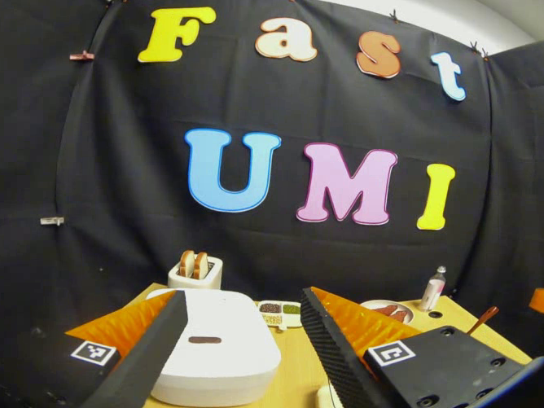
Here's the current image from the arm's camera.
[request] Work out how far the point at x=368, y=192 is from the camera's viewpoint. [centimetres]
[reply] Approx. 89 centimetres
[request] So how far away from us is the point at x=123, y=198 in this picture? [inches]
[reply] Approx. 32 inches
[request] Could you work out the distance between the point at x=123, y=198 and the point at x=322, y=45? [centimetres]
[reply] Approx. 100 centimetres
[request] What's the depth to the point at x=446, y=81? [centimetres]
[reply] Approx. 84 centimetres
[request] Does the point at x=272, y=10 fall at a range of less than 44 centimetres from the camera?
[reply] Nope
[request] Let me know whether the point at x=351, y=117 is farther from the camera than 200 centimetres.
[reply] Nope
